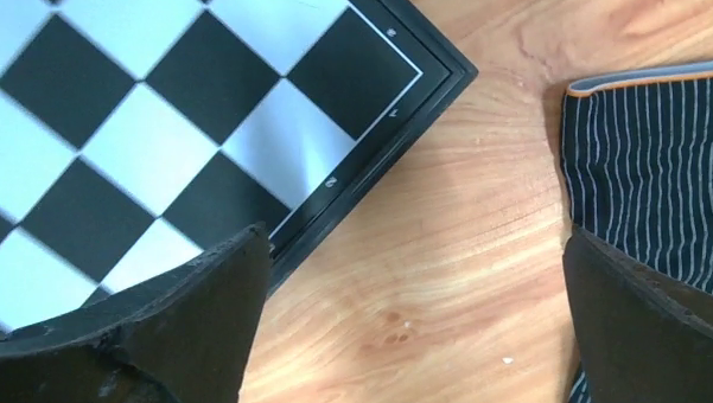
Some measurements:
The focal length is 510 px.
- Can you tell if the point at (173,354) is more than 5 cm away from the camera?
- yes
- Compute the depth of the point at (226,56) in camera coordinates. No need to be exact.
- 19 cm.
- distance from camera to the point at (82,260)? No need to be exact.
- Roughly 21 cm.
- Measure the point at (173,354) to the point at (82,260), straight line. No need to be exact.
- Looks like 13 cm.
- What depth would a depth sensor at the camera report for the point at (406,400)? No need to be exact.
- The point at (406,400) sits about 24 cm away.
